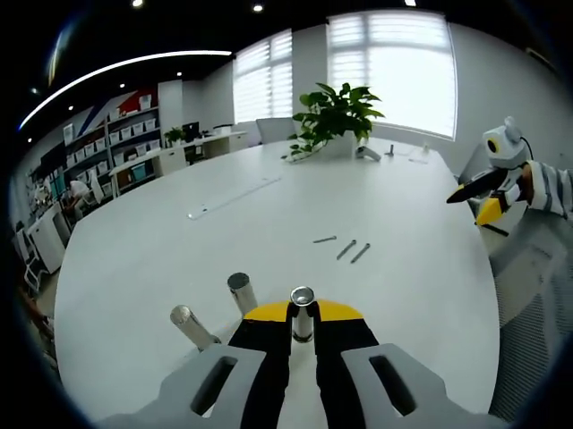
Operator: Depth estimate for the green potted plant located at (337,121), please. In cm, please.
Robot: 73.5cm
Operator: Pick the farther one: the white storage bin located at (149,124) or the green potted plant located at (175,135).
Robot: The white storage bin
